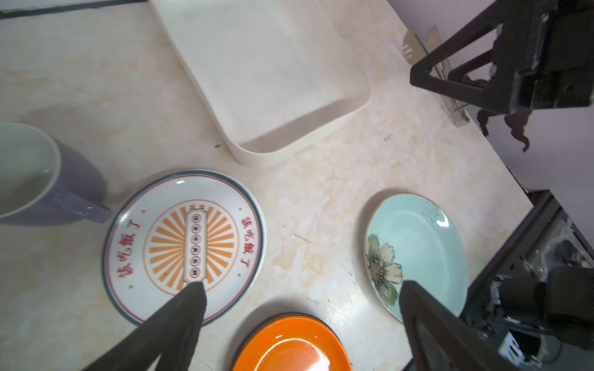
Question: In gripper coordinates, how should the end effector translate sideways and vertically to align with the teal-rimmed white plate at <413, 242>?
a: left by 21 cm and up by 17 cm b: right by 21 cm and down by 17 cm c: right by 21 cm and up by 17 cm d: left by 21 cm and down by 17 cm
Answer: b

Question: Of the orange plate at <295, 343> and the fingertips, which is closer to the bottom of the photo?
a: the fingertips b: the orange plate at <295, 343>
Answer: b

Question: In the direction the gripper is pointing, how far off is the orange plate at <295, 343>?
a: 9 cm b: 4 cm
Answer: a

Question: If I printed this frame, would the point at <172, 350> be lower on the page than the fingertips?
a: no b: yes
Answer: b

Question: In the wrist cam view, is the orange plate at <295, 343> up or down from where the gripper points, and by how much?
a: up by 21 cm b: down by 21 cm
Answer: b

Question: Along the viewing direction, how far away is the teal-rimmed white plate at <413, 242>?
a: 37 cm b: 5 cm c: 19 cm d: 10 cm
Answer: a

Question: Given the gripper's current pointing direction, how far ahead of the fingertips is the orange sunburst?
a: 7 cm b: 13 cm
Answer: b

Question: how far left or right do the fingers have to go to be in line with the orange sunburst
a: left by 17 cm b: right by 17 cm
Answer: a

